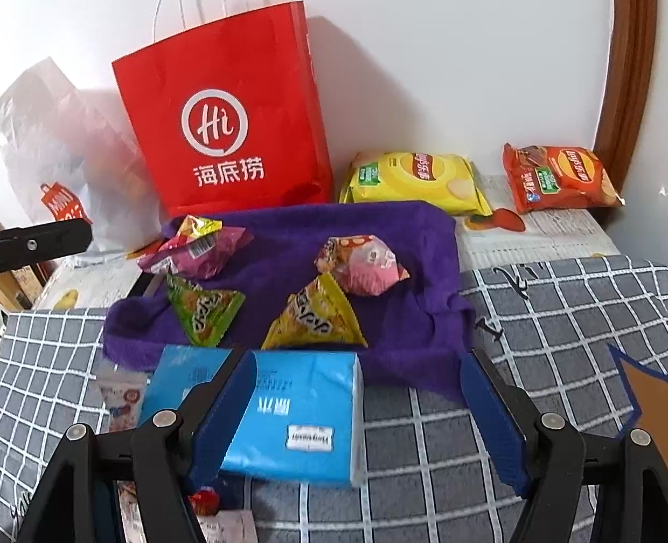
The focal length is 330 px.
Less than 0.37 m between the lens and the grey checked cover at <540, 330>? Yes.
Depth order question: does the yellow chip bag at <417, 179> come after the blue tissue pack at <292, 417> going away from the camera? Yes.
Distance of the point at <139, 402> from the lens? 19.7 cm.
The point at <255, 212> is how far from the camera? 40.1 cm.
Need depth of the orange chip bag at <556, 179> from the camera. 37.5 cm.
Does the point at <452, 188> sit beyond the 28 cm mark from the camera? Yes.
